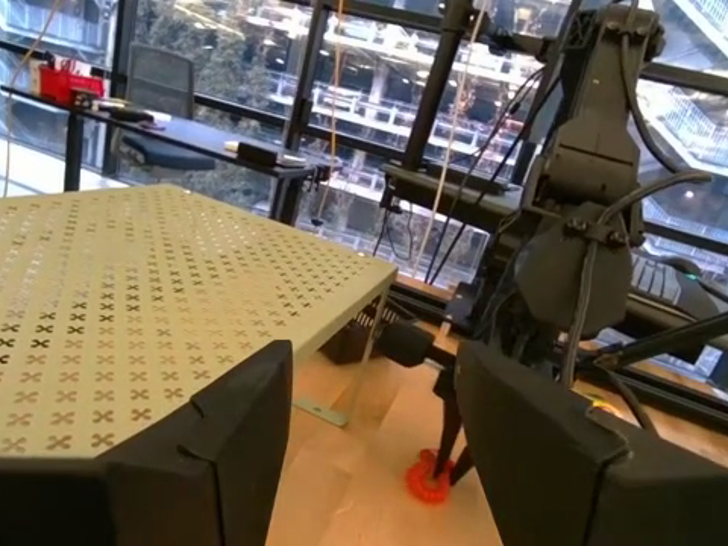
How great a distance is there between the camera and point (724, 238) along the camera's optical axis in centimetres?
299.8

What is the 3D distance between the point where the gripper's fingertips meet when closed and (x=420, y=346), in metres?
0.287

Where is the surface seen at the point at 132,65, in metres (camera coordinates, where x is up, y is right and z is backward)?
(1.384, -1.547, -3.163)

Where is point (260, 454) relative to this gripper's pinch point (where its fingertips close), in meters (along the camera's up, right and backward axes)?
(-0.008, -0.018, 0.035)

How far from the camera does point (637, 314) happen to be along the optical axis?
844 millimetres

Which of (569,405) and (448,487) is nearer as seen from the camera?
(569,405)

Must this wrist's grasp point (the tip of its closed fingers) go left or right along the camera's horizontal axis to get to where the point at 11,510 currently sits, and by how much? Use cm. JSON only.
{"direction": "left", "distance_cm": 2.8}

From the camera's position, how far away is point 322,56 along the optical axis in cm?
330.4

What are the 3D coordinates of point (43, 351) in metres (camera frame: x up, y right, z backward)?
(-0.029, -0.118, -0.171)

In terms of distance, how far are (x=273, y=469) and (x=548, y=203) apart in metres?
0.334

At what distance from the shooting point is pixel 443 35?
1.129 metres

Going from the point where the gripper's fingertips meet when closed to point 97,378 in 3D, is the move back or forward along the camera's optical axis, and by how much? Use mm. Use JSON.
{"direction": "forward", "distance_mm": 56}

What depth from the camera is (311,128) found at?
3416 mm

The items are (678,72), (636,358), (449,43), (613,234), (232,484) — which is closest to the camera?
(232,484)

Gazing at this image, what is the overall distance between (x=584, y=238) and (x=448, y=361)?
153 mm

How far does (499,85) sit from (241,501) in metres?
3.181

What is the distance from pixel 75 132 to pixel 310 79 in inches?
60.73

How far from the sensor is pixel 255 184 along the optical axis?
123.61 inches

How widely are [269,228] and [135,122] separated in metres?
2.124

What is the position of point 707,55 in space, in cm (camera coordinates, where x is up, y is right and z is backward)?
(118.1, 185.5, -279.8)

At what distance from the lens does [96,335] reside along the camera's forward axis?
0.622 ft

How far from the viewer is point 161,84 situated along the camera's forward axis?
3.195 m

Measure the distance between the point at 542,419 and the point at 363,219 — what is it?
342.1cm

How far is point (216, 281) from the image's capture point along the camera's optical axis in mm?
271

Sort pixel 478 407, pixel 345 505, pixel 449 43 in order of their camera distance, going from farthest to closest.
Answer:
pixel 449 43
pixel 345 505
pixel 478 407

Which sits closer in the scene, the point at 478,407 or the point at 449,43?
the point at 478,407

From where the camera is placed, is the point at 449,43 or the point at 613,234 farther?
the point at 449,43
